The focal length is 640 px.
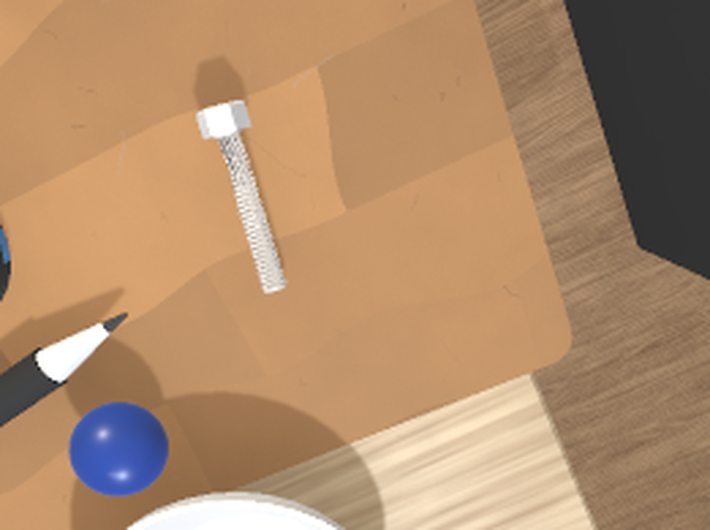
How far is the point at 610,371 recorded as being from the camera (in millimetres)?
1113

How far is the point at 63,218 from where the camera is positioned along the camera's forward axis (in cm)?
25.8

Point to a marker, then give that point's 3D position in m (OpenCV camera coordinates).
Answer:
[6,395], at (-0.143, 0.056, 0.253)

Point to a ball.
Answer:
[118, 449]

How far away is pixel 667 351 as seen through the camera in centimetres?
110.9

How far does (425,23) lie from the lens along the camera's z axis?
0.25 meters

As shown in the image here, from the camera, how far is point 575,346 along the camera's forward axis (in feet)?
3.61

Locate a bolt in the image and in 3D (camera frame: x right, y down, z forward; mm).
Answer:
(246, 194), at (-41, -21, 247)

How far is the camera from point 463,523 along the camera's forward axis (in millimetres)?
293
